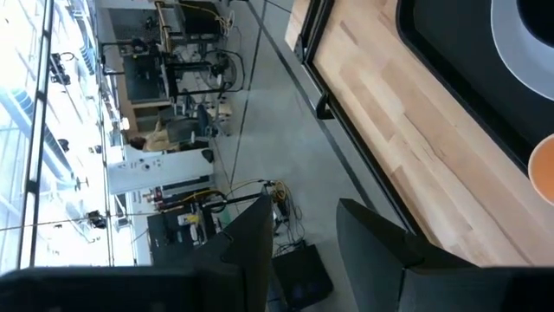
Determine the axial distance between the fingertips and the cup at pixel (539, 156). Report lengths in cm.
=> 17.2 cm
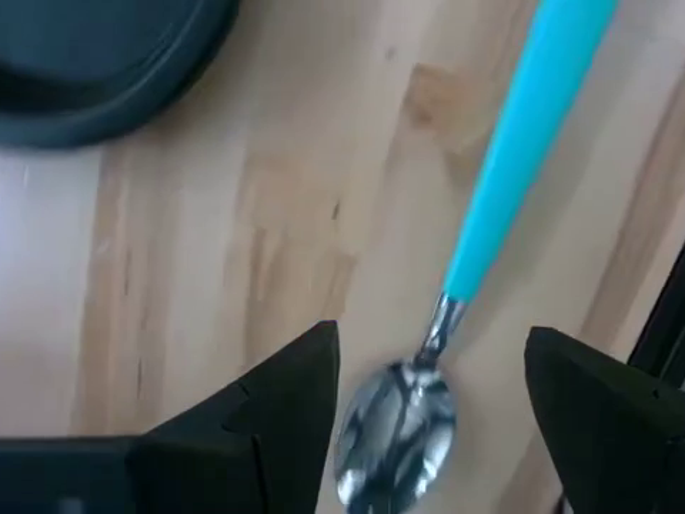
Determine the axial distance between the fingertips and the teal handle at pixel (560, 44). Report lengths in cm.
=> 3.6 cm
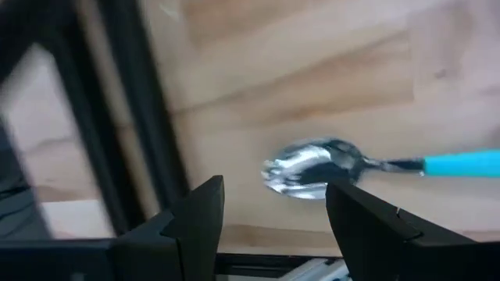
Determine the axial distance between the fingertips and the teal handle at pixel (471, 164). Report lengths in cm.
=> 1.7 cm
